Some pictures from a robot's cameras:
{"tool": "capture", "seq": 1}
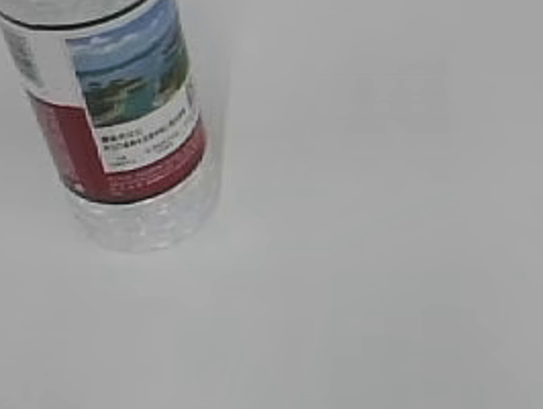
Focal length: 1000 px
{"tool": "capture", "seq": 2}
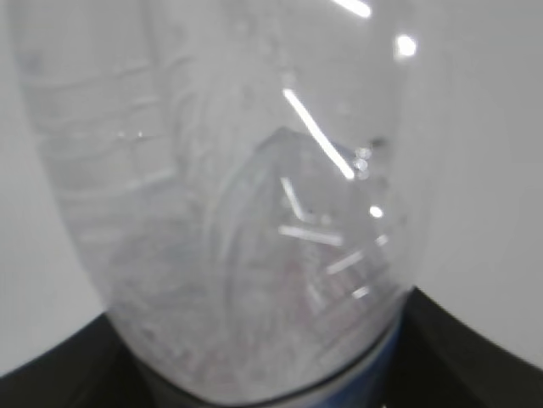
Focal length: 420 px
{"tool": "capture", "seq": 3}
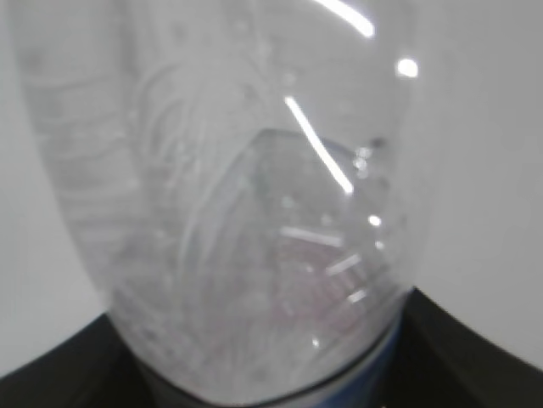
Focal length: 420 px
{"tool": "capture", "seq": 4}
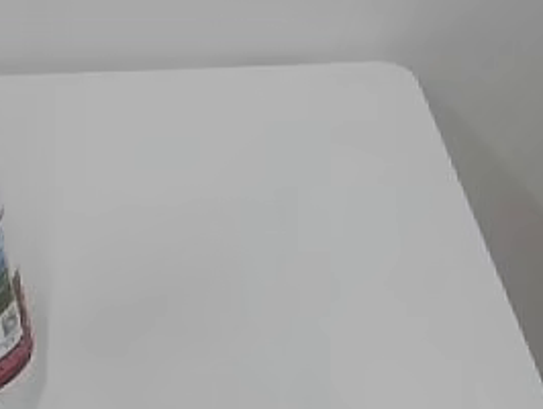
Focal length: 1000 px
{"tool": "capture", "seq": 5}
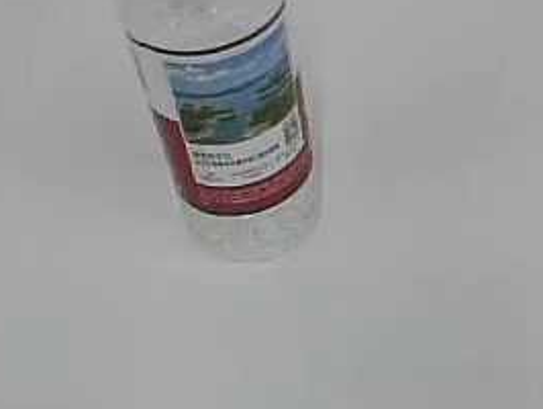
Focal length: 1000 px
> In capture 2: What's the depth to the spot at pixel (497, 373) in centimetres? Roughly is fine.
Roughly 7 centimeters.
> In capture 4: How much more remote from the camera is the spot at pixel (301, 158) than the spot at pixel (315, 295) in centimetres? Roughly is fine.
10 centimeters farther.
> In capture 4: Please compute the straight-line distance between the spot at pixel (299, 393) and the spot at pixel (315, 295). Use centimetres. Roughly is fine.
roughly 7 centimeters
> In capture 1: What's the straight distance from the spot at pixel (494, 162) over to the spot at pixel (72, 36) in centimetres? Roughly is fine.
Close to 20 centimeters.
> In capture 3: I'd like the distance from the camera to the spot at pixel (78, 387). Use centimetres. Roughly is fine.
About 6 centimeters.
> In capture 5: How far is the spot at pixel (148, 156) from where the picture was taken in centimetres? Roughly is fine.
Approximately 51 centimeters.
